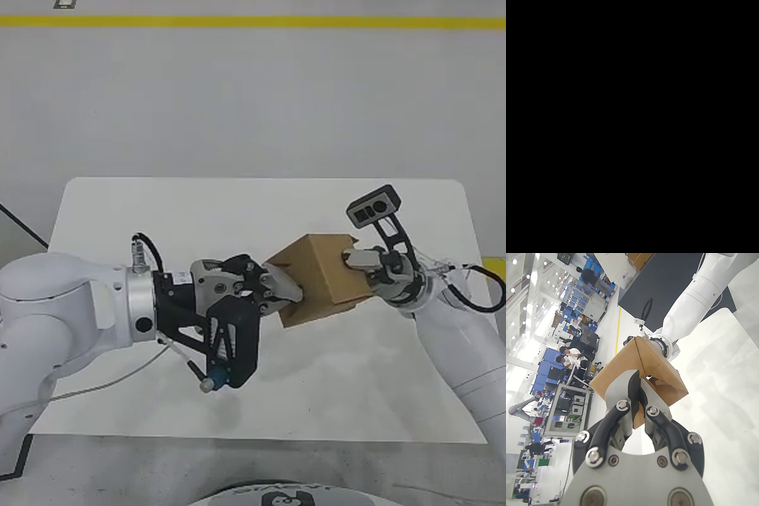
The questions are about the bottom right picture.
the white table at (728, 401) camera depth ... 14.3 inches
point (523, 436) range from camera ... 226.6 inches
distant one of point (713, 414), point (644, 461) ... Point (713, 414)
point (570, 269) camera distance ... 223.0 inches
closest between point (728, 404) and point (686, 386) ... Point (728, 404)
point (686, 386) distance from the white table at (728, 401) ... 6.7 inches
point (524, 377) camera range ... 229.2 inches
